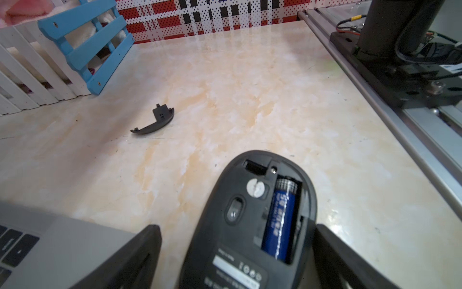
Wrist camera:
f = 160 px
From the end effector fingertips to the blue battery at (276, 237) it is 2.7 centimetres.
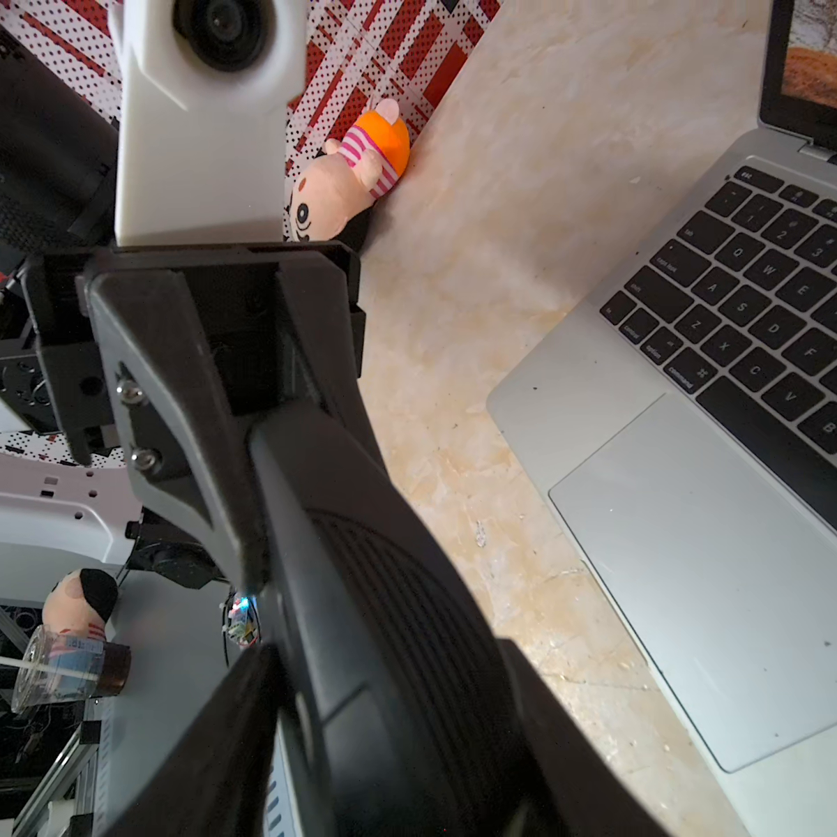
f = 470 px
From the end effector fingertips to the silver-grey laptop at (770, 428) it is 21.7 centimetres.
